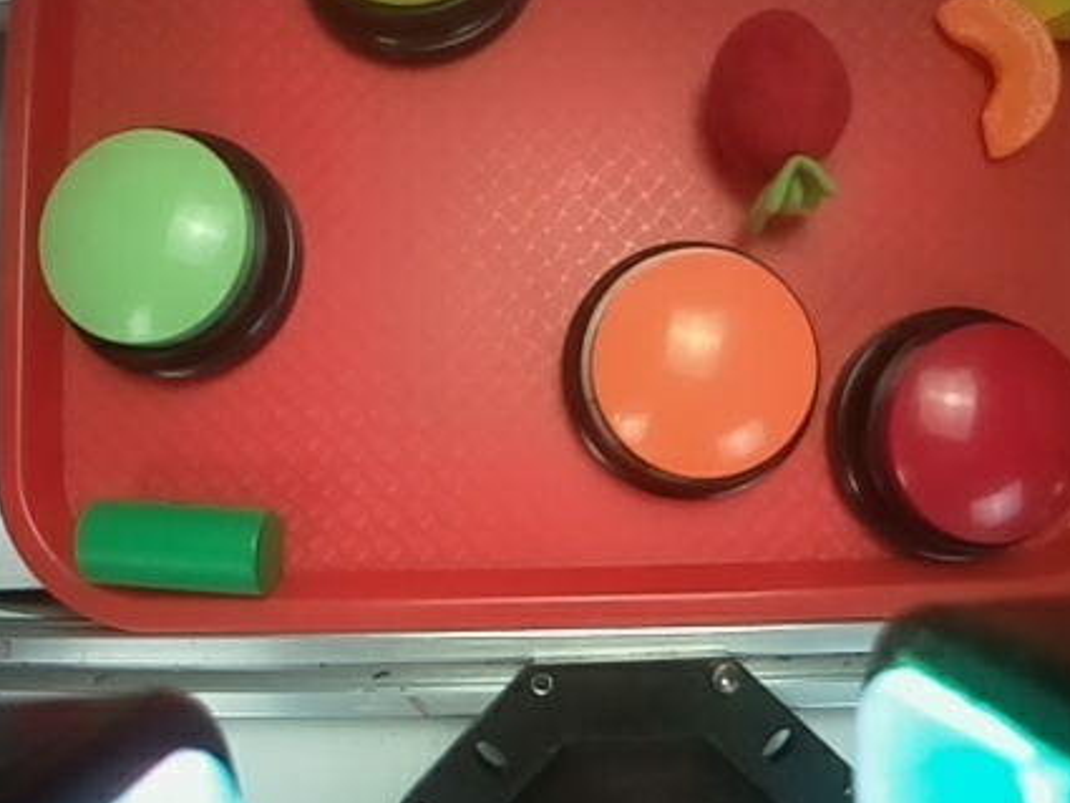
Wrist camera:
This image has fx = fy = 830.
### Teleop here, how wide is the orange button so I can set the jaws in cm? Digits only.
7.4

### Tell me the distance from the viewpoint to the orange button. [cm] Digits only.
26.0

